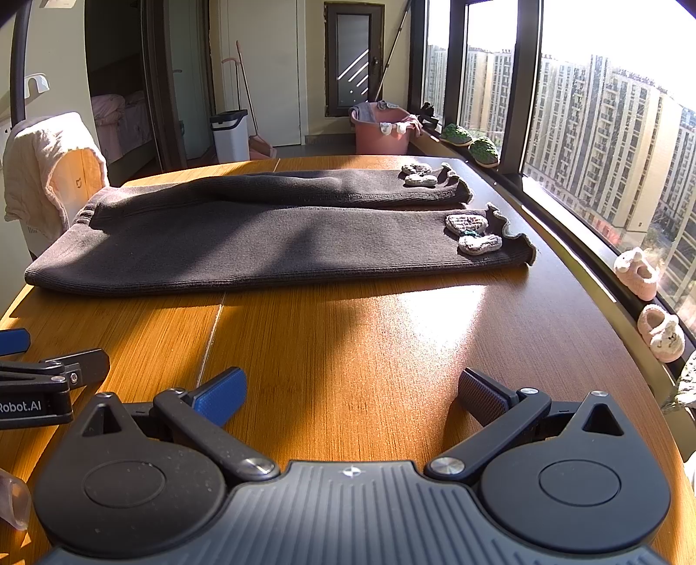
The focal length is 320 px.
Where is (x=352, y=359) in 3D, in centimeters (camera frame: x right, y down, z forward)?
(-0.1, 3.3, 16.2)

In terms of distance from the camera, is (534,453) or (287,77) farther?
(287,77)

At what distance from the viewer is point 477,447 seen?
6.2cm

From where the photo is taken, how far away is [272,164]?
39.6cm

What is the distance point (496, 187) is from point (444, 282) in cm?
123.8

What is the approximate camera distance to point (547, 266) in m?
0.229

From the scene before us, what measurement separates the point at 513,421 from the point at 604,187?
1203mm

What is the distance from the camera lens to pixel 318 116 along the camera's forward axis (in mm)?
2294

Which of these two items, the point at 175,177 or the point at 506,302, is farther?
the point at 175,177

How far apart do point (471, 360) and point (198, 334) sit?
15.2 cm

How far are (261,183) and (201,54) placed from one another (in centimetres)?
243.6

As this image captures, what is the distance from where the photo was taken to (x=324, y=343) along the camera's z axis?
0.557 ft

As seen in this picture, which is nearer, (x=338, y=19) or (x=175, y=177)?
(x=175, y=177)

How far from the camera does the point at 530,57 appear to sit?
888 millimetres

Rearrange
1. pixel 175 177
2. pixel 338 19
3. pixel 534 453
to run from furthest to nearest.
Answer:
pixel 338 19, pixel 175 177, pixel 534 453

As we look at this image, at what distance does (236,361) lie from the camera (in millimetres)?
158

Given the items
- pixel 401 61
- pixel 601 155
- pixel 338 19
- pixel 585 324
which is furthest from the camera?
pixel 401 61

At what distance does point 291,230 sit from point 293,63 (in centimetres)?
239.3

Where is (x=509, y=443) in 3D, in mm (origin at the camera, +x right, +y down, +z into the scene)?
(36, 34, 63)

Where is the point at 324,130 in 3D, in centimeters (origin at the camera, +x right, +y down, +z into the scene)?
(-23.3, -131.8, 237.6)

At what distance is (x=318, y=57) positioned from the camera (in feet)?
6.480

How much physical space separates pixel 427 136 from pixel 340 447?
6.814 feet

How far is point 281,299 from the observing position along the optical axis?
196mm
